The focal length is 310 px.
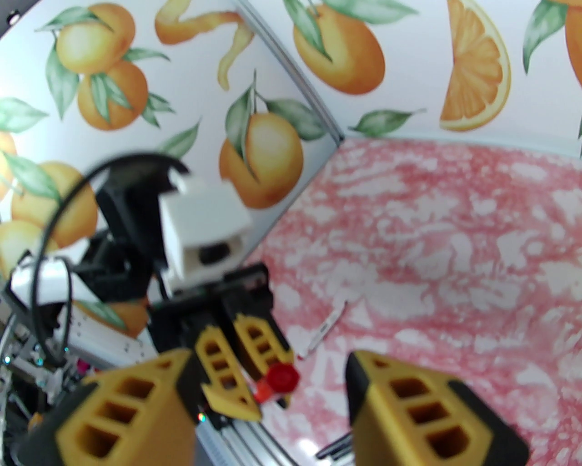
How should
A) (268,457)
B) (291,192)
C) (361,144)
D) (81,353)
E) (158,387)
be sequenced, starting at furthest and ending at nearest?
(291,192) → (361,144) → (81,353) → (268,457) → (158,387)

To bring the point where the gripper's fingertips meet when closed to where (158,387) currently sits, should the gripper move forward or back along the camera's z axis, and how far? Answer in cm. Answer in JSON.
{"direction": "back", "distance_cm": 2.7}

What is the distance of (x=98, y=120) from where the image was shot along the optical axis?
60.2cm

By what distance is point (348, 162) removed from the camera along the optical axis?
2.624 ft

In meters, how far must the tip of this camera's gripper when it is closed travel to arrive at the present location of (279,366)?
0.04

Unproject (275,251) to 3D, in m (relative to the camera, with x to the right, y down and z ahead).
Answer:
(0.004, 0.077, 0.736)

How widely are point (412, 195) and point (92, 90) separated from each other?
764mm

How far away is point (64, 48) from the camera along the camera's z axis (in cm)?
49.7

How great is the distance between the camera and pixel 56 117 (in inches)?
21.30

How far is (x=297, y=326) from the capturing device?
54.0 cm

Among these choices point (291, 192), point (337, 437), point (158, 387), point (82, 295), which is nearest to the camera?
point (158, 387)

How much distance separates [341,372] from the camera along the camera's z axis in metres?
0.42

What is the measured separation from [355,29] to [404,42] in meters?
0.12

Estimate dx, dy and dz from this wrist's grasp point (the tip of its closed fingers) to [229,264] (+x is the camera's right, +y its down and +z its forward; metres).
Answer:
(-0.027, -0.024, 0.080)

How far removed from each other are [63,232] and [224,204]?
675mm

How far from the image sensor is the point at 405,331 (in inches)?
15.86

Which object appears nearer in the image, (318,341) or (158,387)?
(158,387)

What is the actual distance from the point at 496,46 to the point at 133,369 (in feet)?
2.05

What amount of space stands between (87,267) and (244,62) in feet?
2.30

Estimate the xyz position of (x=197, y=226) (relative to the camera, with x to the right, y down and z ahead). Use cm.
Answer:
(-3.6, 0.3, 14.1)

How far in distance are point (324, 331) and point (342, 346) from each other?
0.04 meters

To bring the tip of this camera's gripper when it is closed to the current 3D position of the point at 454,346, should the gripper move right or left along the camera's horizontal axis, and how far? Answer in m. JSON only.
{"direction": "right", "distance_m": 0.250}

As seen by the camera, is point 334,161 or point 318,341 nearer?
point 318,341

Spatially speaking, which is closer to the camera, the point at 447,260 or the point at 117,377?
the point at 117,377

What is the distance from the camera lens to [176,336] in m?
0.19

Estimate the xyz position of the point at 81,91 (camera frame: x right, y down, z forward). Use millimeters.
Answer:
(-459, -305, 558)

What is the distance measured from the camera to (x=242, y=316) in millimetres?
188
